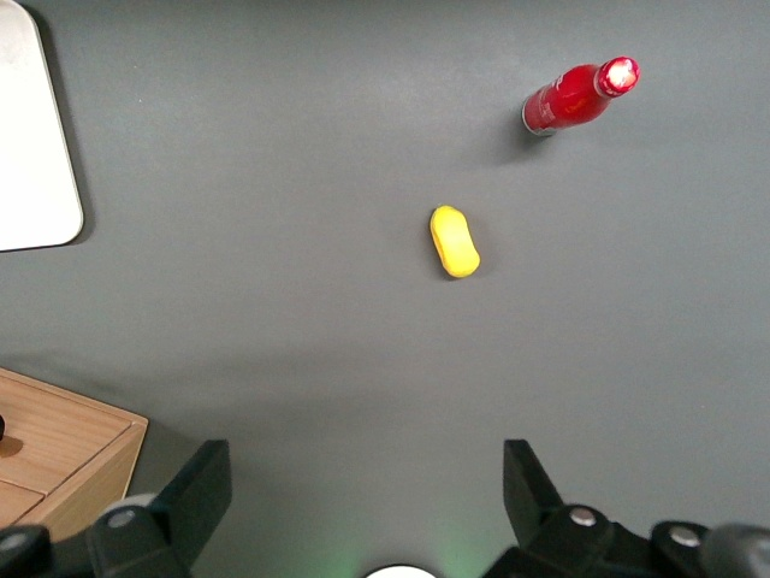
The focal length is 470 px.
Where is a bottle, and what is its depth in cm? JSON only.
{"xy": [578, 96], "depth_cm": 41.1}
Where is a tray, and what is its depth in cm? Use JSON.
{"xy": [37, 146], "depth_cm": 52.6}
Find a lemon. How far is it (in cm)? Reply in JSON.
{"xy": [455, 241], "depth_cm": 52.5}
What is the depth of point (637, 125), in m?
0.542
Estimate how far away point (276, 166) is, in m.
0.540
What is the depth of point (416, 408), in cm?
60.7
